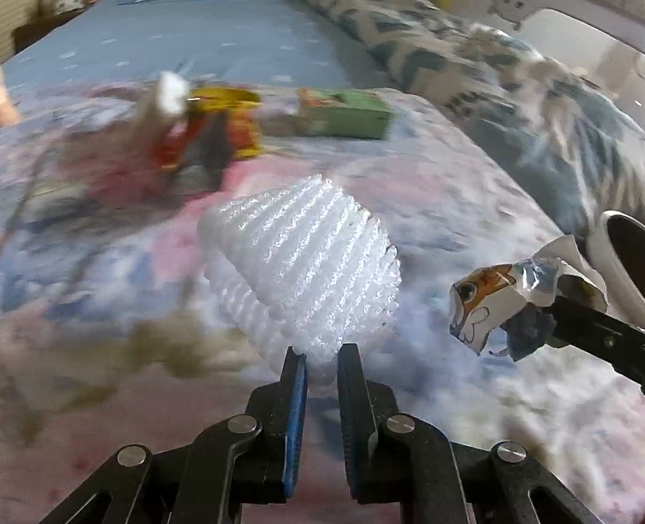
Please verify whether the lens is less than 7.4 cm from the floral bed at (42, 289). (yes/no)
No.

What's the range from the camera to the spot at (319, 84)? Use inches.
Close to 26 in.

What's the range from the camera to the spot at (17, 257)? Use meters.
Its depth is about 0.18 m.

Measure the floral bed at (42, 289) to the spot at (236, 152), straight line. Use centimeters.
Looks like 15 cm.

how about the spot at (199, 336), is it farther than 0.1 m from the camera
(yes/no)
Yes.

